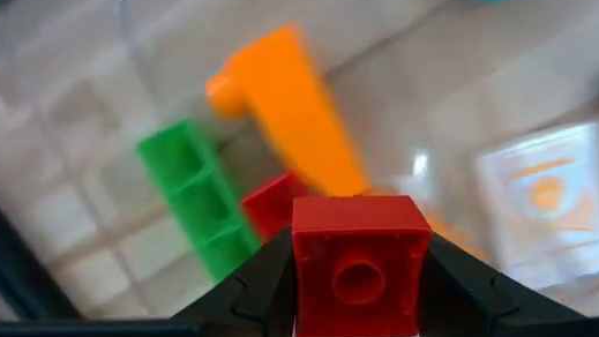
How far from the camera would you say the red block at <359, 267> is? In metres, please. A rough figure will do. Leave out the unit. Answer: 0.09
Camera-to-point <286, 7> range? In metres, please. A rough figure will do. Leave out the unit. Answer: 0.22
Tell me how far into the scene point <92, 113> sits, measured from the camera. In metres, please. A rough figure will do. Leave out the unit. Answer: 0.24
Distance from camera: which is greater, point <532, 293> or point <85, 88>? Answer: point <85, 88>
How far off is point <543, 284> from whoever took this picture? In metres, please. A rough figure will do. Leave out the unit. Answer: 0.22
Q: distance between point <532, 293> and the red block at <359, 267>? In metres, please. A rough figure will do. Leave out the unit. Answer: 0.04
